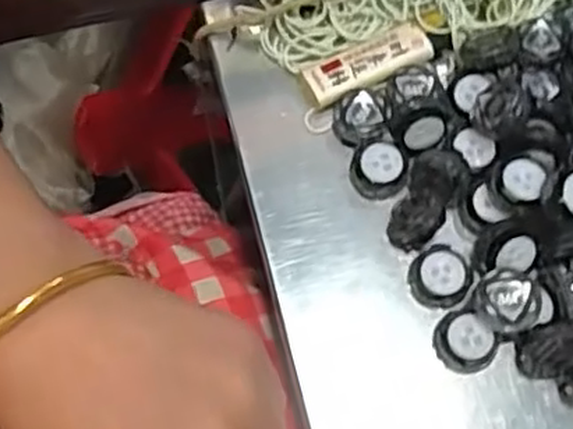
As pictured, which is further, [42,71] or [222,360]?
[42,71]

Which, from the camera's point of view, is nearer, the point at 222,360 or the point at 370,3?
the point at 222,360

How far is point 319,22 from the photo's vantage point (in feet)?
1.342

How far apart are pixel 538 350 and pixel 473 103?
12.1 cm

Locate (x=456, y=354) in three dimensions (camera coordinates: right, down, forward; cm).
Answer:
(7.6, 6.2, 35.2)

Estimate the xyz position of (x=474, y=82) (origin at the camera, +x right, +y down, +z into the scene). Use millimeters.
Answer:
(93, -65, 391)

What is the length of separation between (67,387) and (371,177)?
203mm

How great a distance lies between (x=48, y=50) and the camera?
1.005 m

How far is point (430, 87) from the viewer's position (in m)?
0.392

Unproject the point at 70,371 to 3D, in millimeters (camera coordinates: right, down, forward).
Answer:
(-60, 44, 218)

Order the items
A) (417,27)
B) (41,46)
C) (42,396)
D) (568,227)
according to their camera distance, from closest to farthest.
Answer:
1. (42,396)
2. (568,227)
3. (417,27)
4. (41,46)

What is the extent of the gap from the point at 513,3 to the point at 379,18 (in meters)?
0.069

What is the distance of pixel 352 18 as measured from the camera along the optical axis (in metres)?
0.411

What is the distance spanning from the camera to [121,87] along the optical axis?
1.048 m

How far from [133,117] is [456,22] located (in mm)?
725

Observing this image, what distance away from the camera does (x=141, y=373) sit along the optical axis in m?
0.217

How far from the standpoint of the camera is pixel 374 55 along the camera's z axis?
400mm

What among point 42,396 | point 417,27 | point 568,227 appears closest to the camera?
point 42,396

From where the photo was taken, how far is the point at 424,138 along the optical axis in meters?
0.382

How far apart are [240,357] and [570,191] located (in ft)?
0.623

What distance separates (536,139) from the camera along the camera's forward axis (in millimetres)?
372

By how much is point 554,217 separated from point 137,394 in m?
0.220

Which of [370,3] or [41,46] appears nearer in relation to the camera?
[370,3]
